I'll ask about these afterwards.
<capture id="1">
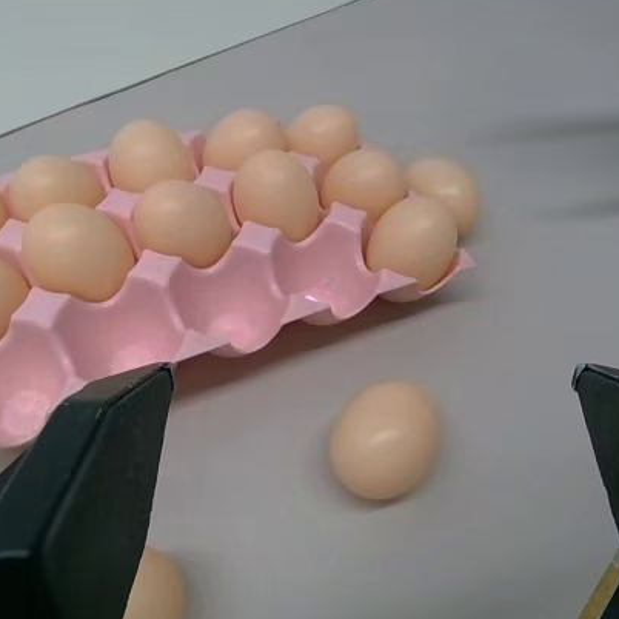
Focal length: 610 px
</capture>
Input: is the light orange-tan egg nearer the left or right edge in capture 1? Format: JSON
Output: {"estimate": "left"}
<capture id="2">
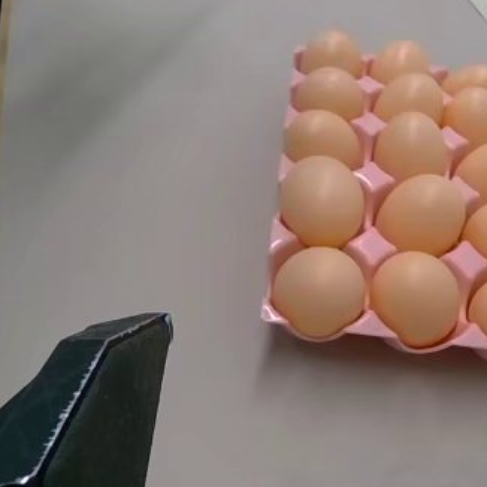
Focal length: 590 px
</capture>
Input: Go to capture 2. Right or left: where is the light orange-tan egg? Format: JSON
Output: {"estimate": "right"}
